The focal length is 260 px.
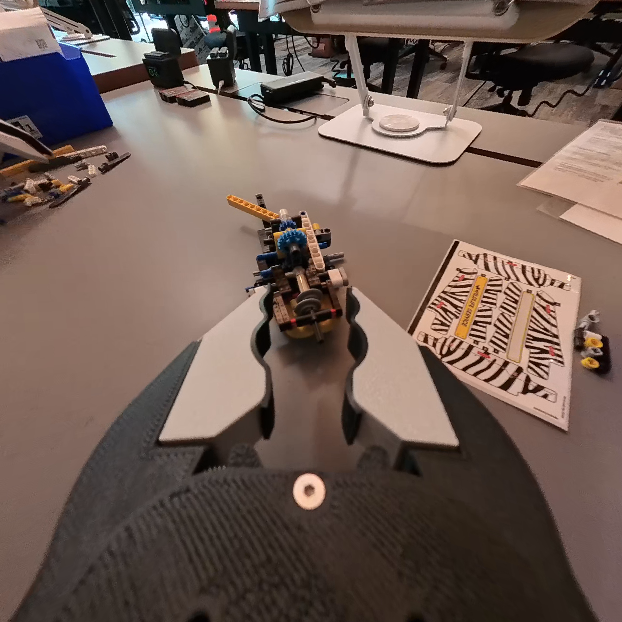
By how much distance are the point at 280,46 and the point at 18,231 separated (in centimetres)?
478.8

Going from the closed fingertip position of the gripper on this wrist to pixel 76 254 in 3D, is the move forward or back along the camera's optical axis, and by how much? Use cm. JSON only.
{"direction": "forward", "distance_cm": 11.8}

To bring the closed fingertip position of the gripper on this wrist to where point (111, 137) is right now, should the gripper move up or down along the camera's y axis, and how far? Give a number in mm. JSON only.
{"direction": "up", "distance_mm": 285}

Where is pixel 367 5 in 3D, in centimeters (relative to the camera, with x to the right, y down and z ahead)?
(5.9, -31.9, 27.3)

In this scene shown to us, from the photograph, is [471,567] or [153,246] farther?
[153,246]

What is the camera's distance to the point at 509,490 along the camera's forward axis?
0.176ft

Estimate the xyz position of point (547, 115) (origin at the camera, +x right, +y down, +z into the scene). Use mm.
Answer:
(1977, -1631, 2177)

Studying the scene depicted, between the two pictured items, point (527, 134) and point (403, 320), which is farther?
point (527, 134)

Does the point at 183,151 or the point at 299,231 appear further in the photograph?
the point at 183,151

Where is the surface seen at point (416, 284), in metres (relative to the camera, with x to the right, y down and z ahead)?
(0.093, -0.024, 0.230)

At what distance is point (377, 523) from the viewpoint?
0.151 feet

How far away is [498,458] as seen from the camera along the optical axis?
59 millimetres

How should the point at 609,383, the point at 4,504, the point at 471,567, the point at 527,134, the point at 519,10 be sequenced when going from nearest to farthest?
the point at 471,567 < the point at 4,504 < the point at 609,383 < the point at 519,10 < the point at 527,134

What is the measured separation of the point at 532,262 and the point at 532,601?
27.8 centimetres

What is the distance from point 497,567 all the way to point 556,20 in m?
0.404

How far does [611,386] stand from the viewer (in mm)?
170

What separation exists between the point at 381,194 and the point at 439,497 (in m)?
0.326

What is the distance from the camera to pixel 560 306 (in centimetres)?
20.8

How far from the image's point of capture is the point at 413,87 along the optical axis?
5.334 feet

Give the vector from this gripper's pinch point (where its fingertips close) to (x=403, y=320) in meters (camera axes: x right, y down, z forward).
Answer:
(0.074, 0.022, 0.056)

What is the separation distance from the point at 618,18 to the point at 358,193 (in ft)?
5.342

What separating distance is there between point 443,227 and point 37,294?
0.400 metres

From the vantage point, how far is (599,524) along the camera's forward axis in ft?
0.428

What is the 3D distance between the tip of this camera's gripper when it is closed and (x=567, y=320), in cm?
20.5

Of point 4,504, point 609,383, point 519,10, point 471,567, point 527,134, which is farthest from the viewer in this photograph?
point 527,134

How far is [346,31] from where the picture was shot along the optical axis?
0.302m

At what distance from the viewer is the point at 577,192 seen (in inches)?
11.84
